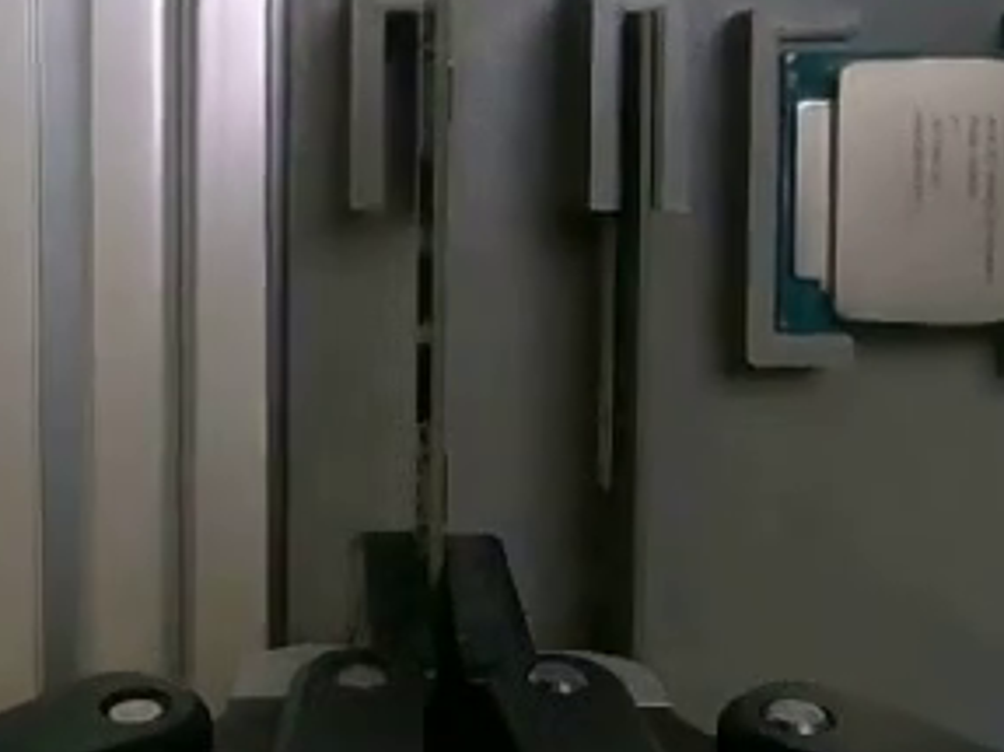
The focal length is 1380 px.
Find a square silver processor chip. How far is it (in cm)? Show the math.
Location: (946, 141)
Opposite edges: (949, 61), (949, 323)
Size in pixels = 323 − 61 = 262 px
Real size ≈ 4.2 cm
Distance = focal length × real size / size in pixels = 1380 × 4.2 / 262 = 22.1 cm
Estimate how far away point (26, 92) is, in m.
0.235
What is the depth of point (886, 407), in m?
0.231
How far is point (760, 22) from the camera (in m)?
0.219
